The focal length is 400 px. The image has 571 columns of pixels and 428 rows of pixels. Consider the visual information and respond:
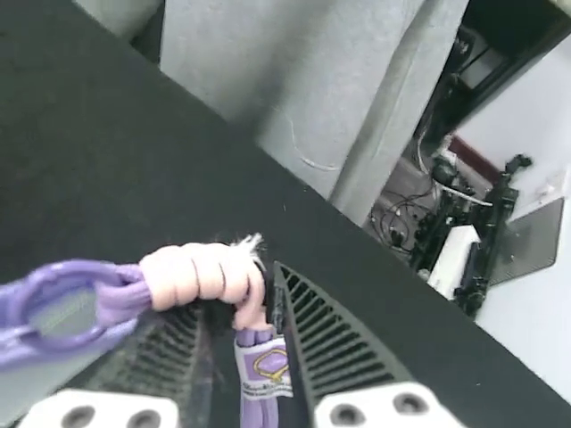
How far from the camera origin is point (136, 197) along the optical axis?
32.4cm

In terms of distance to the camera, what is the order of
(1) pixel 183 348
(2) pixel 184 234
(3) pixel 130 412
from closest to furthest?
1. (3) pixel 130 412
2. (1) pixel 183 348
3. (2) pixel 184 234

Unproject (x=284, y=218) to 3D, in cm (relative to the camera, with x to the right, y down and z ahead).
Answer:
(0.3, 0.9, 35.9)

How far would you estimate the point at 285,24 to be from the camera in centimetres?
42.4

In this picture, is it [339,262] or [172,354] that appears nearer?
[172,354]

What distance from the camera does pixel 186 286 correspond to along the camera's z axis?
10.5 cm

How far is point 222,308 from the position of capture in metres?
0.12

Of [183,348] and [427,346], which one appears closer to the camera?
[183,348]

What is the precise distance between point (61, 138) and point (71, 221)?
2.88 inches

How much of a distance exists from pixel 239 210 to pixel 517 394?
294mm

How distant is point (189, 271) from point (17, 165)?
0.27 meters

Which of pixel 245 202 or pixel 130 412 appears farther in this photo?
pixel 245 202

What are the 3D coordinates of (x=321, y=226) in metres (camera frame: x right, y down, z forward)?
(0.037, 0.017, 0.369)

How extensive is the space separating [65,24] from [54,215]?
0.19 meters

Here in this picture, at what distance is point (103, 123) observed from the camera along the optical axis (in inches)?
13.47

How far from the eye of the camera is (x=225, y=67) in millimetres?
453

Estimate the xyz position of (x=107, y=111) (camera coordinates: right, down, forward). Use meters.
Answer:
(-0.149, -0.083, 0.349)

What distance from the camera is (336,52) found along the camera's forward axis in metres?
0.43

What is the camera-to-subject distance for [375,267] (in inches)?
14.54

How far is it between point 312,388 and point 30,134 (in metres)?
0.32

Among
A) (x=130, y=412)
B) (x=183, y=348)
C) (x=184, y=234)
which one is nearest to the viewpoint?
(x=130, y=412)

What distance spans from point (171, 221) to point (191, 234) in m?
0.02

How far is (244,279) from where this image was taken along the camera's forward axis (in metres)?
0.12
